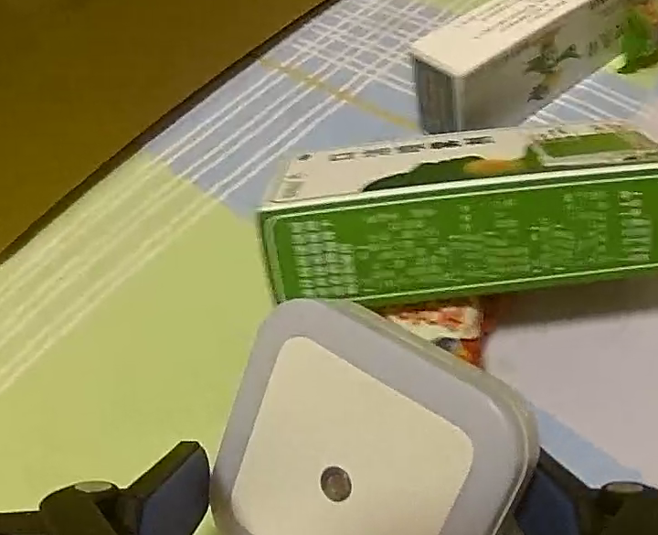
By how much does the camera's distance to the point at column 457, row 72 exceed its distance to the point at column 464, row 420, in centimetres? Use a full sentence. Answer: Relative to the point at column 464, row 420, the point at column 457, row 72 is further back by 10.0 centimetres.
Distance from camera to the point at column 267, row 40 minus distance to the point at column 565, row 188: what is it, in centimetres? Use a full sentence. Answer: Taking the point at column 565, row 188 as the reference, the point at column 267, row 40 is farther away by 14.3 centimetres.
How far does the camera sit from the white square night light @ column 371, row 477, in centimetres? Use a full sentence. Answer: Seen from the camera, the white square night light @ column 371, row 477 lies at a depth of 12.0 centimetres.
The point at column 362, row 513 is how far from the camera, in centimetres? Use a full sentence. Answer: The camera depth at the point at column 362, row 513 is 12.0 centimetres.
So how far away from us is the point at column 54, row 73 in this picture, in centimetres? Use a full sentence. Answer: From the lens, the point at column 54, row 73 is about 22.2 centimetres away.
